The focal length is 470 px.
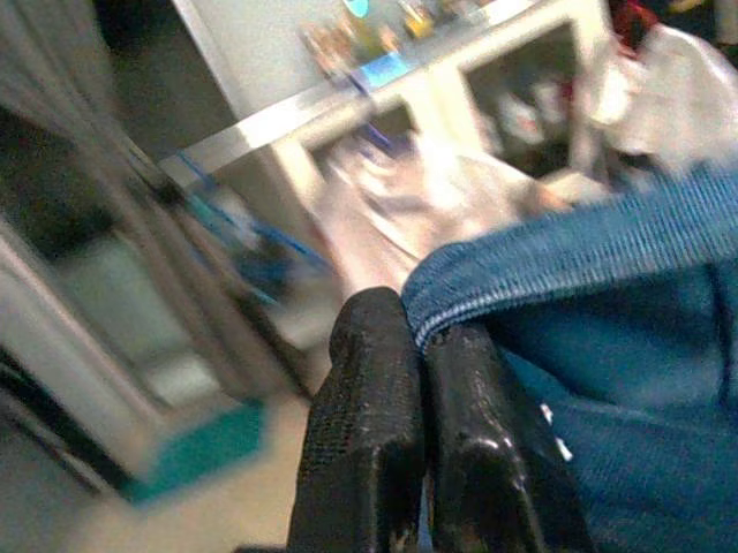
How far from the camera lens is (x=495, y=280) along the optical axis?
77 millimetres

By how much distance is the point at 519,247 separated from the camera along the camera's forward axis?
81mm

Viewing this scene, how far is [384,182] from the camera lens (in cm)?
52.3

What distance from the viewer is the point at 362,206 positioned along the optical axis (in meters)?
0.56

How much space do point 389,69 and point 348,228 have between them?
0.43m

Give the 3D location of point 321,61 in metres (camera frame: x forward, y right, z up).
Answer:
(0.944, -0.105, 0.433)

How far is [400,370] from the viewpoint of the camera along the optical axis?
0.07m

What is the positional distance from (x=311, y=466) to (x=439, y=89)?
0.90m

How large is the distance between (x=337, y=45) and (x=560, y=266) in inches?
39.14

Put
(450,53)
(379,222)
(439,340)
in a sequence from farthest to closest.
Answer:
1. (450,53)
2. (379,222)
3. (439,340)

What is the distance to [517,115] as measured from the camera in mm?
941

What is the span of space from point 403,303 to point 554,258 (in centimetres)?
2.8

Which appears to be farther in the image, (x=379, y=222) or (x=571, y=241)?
(x=379, y=222)

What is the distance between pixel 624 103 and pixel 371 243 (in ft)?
1.19

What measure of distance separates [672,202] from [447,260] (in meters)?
0.04

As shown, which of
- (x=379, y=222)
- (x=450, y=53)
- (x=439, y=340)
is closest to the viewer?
(x=439, y=340)

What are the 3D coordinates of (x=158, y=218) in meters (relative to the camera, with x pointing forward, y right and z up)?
(1.083, -0.497, 0.133)

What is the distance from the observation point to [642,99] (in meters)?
0.57

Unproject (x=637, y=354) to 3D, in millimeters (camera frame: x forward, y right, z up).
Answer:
(95, 54, -16)

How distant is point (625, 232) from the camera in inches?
3.06

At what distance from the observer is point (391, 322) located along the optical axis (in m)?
0.08

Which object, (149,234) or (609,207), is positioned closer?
(609,207)

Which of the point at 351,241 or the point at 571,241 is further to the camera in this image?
the point at 351,241
